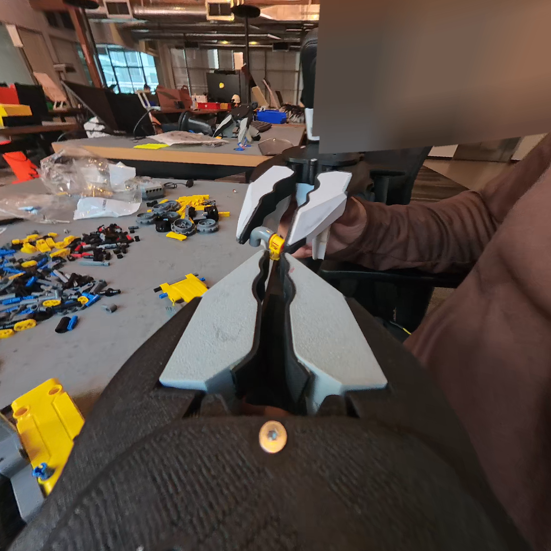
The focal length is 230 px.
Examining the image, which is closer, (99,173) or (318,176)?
(318,176)

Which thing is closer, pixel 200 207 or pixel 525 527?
pixel 525 527

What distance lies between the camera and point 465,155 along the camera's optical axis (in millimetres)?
4422

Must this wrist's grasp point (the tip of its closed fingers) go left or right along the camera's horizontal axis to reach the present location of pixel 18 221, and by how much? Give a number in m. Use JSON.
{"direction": "left", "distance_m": 0.486}

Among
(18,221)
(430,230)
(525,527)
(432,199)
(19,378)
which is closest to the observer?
(525,527)

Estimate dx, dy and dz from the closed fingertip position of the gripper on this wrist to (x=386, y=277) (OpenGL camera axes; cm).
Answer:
(15.7, -1.7, -17.6)

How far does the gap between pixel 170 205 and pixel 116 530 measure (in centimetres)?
50.1

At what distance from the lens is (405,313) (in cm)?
40.7

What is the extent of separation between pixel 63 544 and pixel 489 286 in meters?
0.25

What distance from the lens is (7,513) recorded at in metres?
0.11

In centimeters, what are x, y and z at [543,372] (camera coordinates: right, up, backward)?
(14.4, -5.2, -12.4)

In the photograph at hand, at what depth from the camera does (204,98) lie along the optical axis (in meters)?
4.68

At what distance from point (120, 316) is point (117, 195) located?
38.1 cm

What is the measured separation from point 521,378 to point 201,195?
0.60 m

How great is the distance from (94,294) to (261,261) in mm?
257

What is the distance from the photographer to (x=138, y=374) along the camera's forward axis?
66 millimetres

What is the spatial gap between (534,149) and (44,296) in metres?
0.55

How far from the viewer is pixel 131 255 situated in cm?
34.8

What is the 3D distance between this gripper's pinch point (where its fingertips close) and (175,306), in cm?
14.2

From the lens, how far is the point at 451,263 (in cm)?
31.3

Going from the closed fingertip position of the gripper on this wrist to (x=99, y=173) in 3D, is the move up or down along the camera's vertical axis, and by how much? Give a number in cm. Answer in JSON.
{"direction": "up", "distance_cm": 20.5}

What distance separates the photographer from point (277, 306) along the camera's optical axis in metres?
0.29

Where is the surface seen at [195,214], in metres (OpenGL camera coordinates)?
(-0.160, 0.122, -0.463)

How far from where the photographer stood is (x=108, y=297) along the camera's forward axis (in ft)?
0.90

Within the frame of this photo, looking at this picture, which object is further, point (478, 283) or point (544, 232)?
point (478, 283)

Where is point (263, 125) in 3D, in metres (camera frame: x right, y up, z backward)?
(-0.066, 0.849, -1.306)

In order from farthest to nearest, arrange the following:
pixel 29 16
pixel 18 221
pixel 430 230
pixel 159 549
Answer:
pixel 29 16
pixel 18 221
pixel 430 230
pixel 159 549
